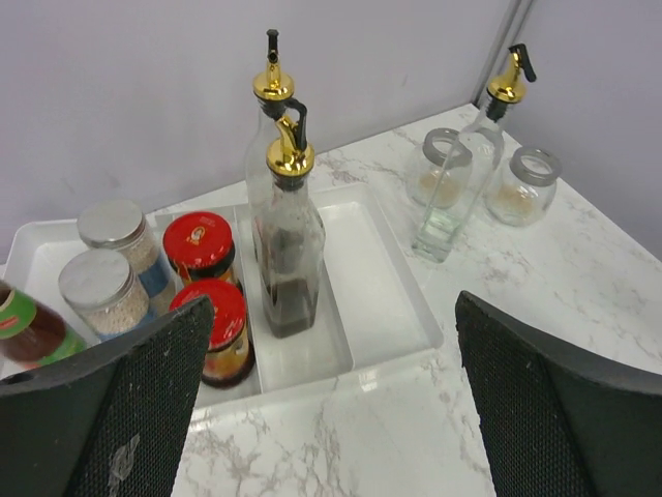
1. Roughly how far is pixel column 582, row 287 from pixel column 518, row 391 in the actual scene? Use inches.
About 23 inches
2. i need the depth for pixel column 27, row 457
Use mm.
About 63 millimeters
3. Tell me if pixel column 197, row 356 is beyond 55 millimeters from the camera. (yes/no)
Yes
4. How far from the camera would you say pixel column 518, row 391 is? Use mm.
About 95 millimeters
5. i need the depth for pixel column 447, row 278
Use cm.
About 57 centimeters
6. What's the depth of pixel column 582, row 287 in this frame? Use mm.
About 579 millimeters
